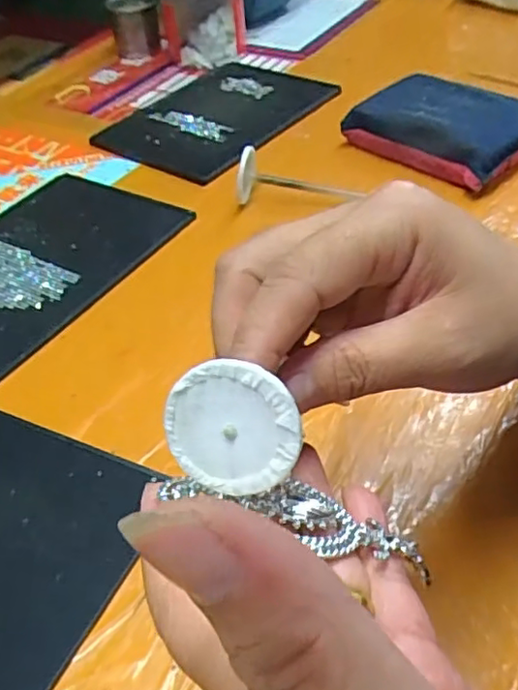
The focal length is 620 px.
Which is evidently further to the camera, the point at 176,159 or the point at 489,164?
the point at 176,159

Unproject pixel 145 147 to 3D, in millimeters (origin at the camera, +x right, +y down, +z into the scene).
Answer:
(-100, -172, 568)

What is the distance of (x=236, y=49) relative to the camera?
70.6 centimetres

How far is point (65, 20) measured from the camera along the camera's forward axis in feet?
2.949

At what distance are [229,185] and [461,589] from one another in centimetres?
34.6

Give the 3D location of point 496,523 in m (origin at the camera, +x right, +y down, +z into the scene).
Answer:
(0.112, 0.084, 0.287)

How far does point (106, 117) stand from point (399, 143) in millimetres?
298

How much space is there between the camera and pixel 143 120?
1.951 ft

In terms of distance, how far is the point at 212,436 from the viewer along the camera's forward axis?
0.154 m

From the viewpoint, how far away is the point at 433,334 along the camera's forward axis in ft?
0.582

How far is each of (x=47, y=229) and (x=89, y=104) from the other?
0.787 ft

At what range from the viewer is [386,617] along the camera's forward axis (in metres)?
0.149

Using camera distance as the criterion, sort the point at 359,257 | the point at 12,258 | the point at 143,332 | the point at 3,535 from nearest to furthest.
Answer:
1. the point at 359,257
2. the point at 3,535
3. the point at 143,332
4. the point at 12,258

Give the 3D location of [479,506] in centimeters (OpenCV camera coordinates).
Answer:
(10.7, 7.8, 29.5)

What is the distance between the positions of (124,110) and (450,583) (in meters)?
0.551

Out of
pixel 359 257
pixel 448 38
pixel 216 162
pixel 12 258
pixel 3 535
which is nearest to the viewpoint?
pixel 359 257

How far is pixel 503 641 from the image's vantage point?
0.244m

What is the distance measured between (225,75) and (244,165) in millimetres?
231

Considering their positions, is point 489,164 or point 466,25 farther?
point 466,25

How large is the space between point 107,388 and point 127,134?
31.1cm

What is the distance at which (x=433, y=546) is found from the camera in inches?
11.00

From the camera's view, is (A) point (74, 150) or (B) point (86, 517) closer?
(B) point (86, 517)

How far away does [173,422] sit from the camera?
0.156 meters
